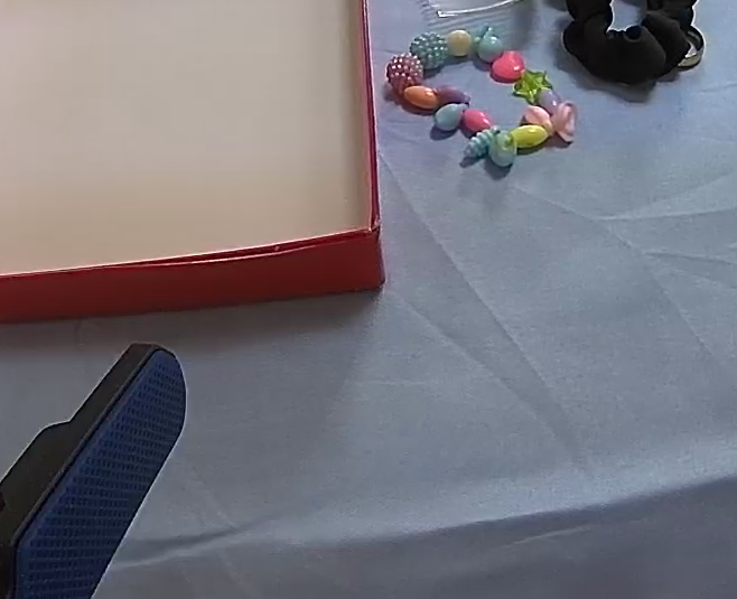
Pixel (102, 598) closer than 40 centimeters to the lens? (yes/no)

yes

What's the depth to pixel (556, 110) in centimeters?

Roughly 22.1 centimeters.

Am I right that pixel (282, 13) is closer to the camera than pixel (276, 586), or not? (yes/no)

no

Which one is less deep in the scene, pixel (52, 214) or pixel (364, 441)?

Pixel (364, 441) is closer to the camera.

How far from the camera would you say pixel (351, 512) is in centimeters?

Roughly 17.4 centimeters.

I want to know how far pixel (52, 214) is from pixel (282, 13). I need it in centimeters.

roughly 12.5 centimeters

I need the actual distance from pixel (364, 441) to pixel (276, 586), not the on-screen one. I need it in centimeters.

Roughly 4.6 centimeters in a straight line.

